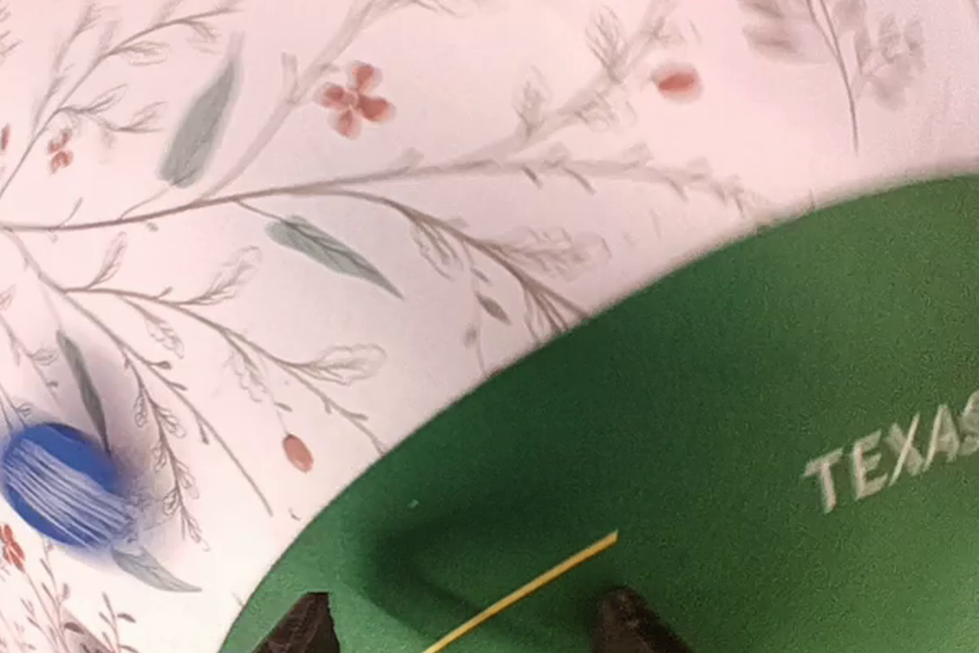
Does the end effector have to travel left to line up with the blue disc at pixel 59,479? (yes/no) Yes
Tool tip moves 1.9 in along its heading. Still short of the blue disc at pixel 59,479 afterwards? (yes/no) No
